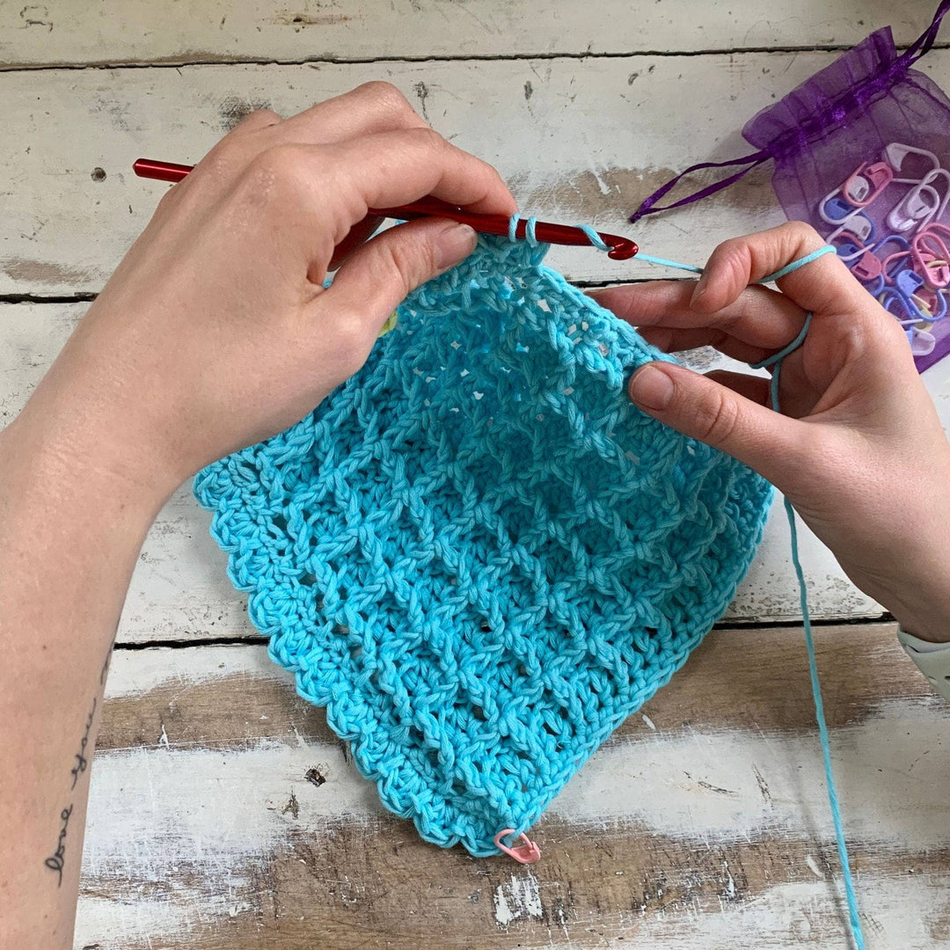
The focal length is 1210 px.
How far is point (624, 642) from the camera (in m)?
0.372
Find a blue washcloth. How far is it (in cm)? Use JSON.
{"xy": [485, 547], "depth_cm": 38.2}
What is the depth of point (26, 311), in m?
0.409
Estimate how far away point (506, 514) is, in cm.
38.1
